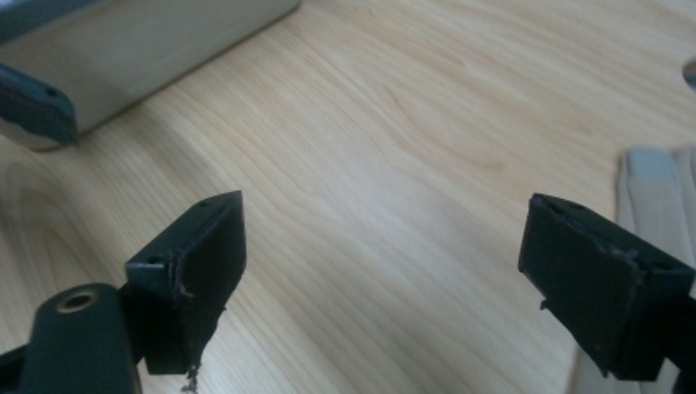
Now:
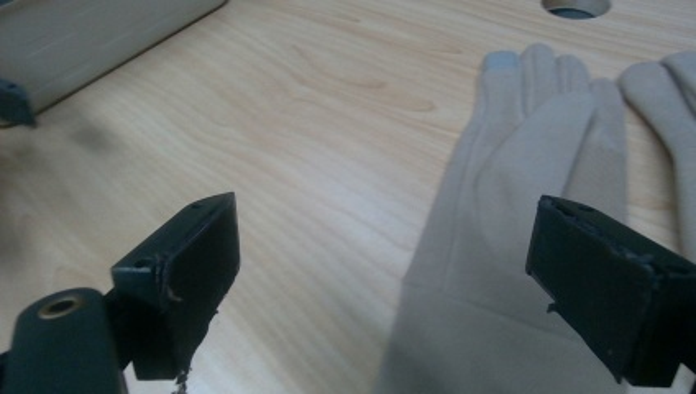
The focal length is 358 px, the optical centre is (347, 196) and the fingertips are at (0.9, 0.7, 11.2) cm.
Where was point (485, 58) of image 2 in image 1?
[626, 152]
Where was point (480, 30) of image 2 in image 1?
[611, 104]
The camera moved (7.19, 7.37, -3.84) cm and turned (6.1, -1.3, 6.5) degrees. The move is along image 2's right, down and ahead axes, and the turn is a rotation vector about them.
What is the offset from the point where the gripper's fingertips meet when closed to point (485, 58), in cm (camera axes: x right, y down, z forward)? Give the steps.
In image 1: (626, 152)
Lens distortion: small
Corrected for the turn = (626, 152) rotated by (-6.1, 1.3, -6.5) degrees = (631, 158)
Parallax in x = 631 − 485 = 146 px
Pixels from centre = 631 − 347 = 284 px
Depth = (focal length × move right − pixels from centre × move ahead) / parallax = (358 × 7.19 − 284 × (-3.84)) / 146 = (2574.02 − (-1090.56)) / 146 = 3664.58 / 146 = 25.1 cm
Right of the camera = (x − centre x) × depth / focal length = (485 − 347) × 25.1 / 358 = 9.7 cm
Down from the camera = (y − centre y) × depth / focal length = (58 − 196) × 25.1 / 358 = -9.7 cm
From the fingertips = (right, down, depth) − fingertips = (9.7, -9.7, 25.1) − (0.9, 0.7, 11.2) = (8.8, -10.4, 13.9) cm
Between the fingers? no
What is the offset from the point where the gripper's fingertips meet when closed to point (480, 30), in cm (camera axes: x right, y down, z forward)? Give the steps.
In image 1: (611, 104)
Lens distortion: small
Corrected for the turn = (611, 104) rotated by (-6.1, 1.3, -6.5) degrees = (607, 113)
Parallax in x = 607 − 480 = 127 px
Pixels from centre = 607 − 347 = 260 px
Depth = (focal length × move right − pixels from centre × move ahead) / parallax = (358 × 7.19 − 260 × (-3.84)) / 127 = (2574.02 − (-998.4)) / 127 = 3572.42 / 127 = 28.1 cm
Right of the camera ≈ 10.5 cm
Down from the camera ≈ -13.2 cm
From the fingertips = (right, down, depth) − fingertips = (10.5, -13.2, 28.1) − (0.9, 0.7, 11.2) = (9.6, -13.9, 16.9) cm
Between the fingers? no
